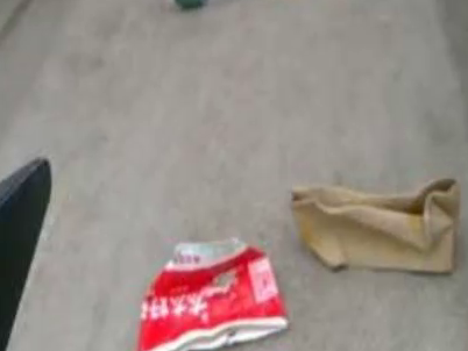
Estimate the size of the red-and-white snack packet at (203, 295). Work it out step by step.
Actual size ≈ 15.2 cm
Edge pixels: (141, 312), (273, 276)
Size in the image = √((273 − 141)² + (312 − 276)²) = 137 px
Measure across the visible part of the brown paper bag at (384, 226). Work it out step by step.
Actual size ≈ 16.9 cm
Edge pixels: (298, 226), (456, 226)
Size in the image = 456 − 298 = 158 px
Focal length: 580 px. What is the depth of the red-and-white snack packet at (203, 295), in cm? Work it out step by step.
Distance from the camera = focal length × actual size ÷ size in the image = 580 × 15.2 ÷ 137 = 64.4 cm
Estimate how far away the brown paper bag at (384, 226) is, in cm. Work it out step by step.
Distance from the camera = focal length × actual size ÷ size in the image = 580 × 16.9 ÷ 158 = 62.0 cm
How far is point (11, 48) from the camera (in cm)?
127.1
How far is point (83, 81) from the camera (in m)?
1.09
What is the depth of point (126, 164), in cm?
87.9
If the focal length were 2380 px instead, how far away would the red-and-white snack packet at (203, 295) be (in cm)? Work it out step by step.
Distance from the camera = focal length × actual size ÷ size in the image = 2380 × 15.2 ÷ 137 = 264.1 cm
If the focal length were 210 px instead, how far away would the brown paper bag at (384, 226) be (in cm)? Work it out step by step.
Distance from the camera = focal length × actual size ÷ size in the image = 210 × 16.9 ÷ 158 = 22.5 cm
